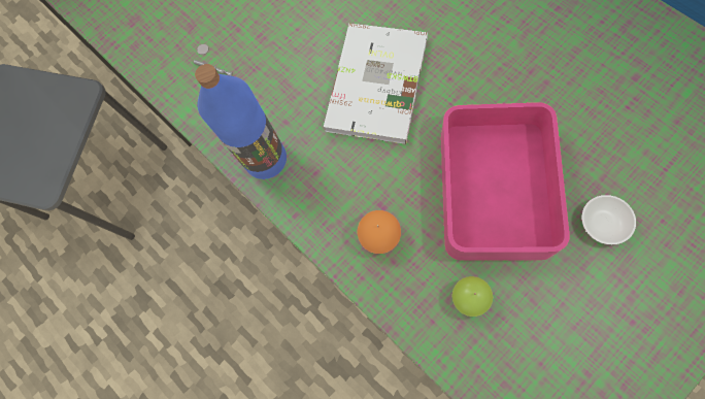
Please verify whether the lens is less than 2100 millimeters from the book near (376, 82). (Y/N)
Y.
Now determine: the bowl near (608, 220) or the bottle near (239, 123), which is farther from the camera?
bowl
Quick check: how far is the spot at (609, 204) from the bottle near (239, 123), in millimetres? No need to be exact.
656
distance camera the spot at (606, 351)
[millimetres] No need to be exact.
820
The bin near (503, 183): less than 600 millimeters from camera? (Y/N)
N.
